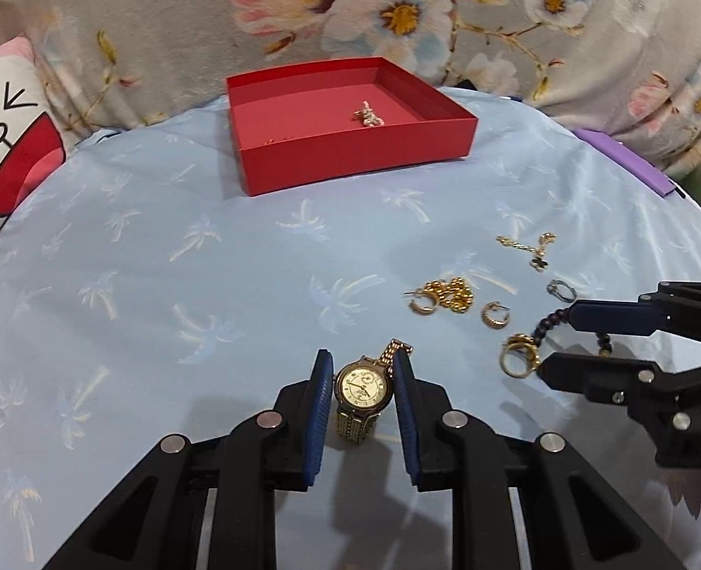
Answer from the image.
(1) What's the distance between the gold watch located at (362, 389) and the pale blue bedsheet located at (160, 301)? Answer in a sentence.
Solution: The 3D distance between the gold watch located at (362, 389) and the pale blue bedsheet located at (160, 301) comes to 14.5 centimetres.
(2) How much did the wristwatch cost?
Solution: The photo can't show what the wristwatch cost.
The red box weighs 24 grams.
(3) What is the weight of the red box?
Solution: The red box weighs 24 grams.
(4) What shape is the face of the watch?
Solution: Round
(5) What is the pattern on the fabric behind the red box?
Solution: Large flowers with stems
